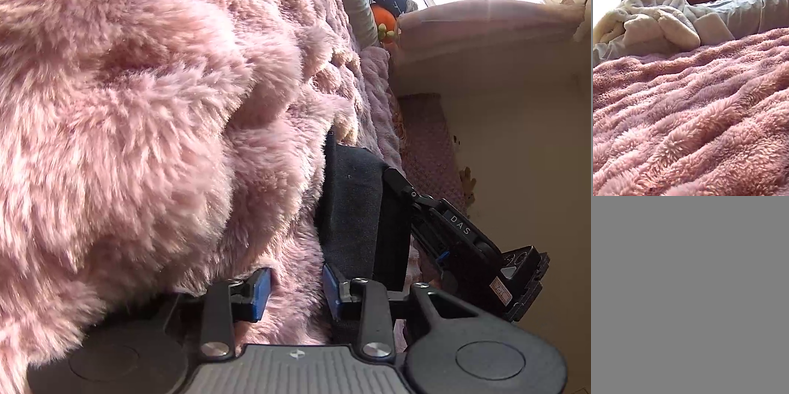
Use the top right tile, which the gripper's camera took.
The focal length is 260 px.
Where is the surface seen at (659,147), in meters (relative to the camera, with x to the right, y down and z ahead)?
(-0.040, 0.063, 0.338)

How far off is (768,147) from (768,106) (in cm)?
9.3

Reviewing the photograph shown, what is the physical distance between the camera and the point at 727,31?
0.868 m

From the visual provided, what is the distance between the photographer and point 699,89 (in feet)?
1.712

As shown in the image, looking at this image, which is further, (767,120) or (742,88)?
(742,88)

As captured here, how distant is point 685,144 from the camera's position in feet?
1.097

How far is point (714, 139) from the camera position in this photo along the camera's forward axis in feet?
1.096

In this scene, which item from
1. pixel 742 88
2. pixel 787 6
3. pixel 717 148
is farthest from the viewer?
pixel 787 6

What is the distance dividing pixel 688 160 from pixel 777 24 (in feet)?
2.467

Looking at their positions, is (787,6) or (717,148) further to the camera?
(787,6)

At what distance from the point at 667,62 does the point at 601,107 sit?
213 mm

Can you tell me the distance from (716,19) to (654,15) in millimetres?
211

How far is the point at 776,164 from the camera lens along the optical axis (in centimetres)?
25.0

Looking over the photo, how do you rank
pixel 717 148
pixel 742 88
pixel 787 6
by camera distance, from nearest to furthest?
1. pixel 717 148
2. pixel 742 88
3. pixel 787 6

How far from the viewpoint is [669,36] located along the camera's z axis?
2.816 feet

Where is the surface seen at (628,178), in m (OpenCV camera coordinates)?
(-0.072, 0.089, 0.290)

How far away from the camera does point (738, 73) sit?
547 millimetres

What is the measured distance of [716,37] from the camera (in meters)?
0.860

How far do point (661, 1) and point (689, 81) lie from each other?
593 millimetres

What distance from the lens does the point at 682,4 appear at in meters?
0.994

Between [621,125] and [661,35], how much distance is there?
0.487 meters

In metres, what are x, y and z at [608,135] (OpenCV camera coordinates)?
(-0.148, 0.062, 0.463)
